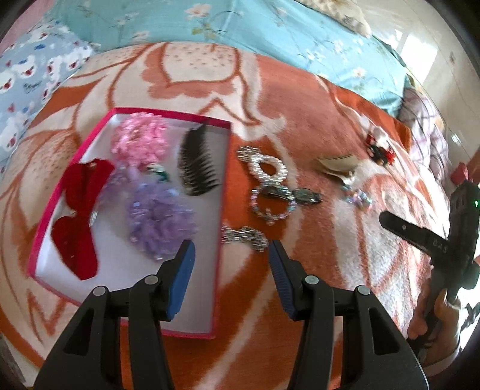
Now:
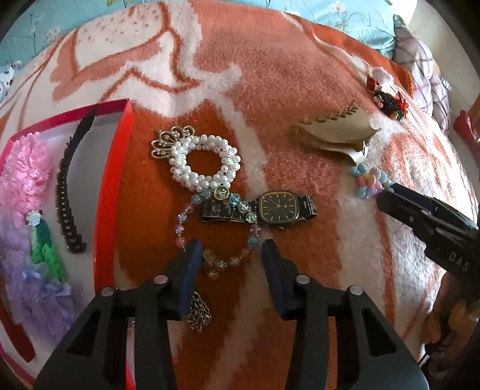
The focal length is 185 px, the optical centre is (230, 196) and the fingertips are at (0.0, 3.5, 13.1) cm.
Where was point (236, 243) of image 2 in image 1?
[282, 209]
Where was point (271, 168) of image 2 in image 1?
[301, 179]
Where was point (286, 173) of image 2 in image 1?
[307, 182]
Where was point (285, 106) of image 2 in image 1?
[310, 149]
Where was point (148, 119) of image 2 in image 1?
[233, 137]
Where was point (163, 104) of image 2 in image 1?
[240, 130]
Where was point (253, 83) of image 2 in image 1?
[292, 131]
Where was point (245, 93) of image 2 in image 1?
[288, 136]
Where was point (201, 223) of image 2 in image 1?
[264, 197]
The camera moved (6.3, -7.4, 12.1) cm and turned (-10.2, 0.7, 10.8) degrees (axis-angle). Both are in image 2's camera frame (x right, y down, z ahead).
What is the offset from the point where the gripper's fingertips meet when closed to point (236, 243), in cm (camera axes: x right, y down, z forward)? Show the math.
Match in image 1: (282, 209)
Lens distortion: small
With the camera's turn undone = (282, 209) rotated by (10.2, -0.7, -10.8) degrees = (278, 166)
Disparity in y = 166 - 243 = -77 px
Pixels from centre = 166 - 196 = -30 px
Depth = (focal length * move down - pixels from centre * move ahead) / disparity = (185 * (-7.4) - (-30) * 12.1) / (-77) = (-1369 - (-363)) / (-77) = -1006 / (-77) = 13.1 cm
Right of the camera = (x - centre x) * depth / focal length = (236 - 230) * 13.1 / 185 = 0.4 cm
Down from the camera = (y - centre y) * depth / focal length = (243 - 196) * 13.1 / 185 = 3.3 cm
From the fingertips = (right, down, depth) - fingertips = (0.4, 3.3, 13.1) - (0.0, 3.5, 13.1) = (0.4, -0.2, 0.0) cm
Would the fingertips close on that exact spot? yes
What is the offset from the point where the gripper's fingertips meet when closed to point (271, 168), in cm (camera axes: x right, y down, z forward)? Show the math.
Match in image 1: (301, 179)
Lens distortion: too large to triangulate
Estimated depth ≈ 15.1 cm
Right of the camera = (x - centre x) * depth / focal length = (271 - 230) * 15.1 / 185 = 3.3 cm
Down from the camera = (y - centre y) * depth / focal length = (168 - 196) * 15.1 / 185 = -2.3 cm
From the fingertips = (right, down, depth) - fingertips = (3.3, -2.3, 15.1) - (0.0, 3.5, 13.1) = (3.3, -5.8, 2.0) cm
Would the fingertips close on that exact spot? no
